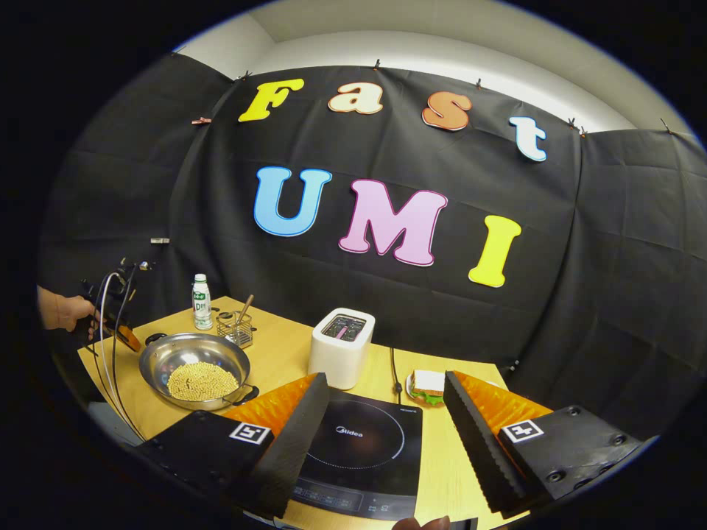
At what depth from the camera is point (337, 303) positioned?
0.954m

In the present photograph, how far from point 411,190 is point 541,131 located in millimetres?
794

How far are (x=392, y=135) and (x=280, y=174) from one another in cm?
48.9

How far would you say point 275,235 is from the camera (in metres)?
0.955

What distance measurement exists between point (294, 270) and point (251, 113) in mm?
883

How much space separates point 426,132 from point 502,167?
35.4 centimetres

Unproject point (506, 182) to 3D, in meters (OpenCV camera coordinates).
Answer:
(0.607, -0.393, 0.775)

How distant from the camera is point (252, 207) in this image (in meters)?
0.935

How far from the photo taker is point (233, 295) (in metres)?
0.985

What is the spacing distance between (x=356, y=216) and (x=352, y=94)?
2.191 ft

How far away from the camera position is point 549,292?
802 mm

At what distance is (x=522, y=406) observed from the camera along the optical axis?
71mm

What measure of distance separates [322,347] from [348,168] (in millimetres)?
740

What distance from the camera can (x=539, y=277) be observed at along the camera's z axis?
0.800 meters

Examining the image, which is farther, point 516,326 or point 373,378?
point 516,326

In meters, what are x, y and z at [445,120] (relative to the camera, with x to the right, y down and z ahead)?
(0.361, -0.704, 0.785)

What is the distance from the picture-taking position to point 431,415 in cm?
42.7

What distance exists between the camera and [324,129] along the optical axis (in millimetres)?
863

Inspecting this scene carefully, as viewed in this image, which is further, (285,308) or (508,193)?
(285,308)

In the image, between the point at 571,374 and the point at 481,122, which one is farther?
the point at 481,122

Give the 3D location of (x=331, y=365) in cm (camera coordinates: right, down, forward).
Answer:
(-5.6, 26.0, 50.6)
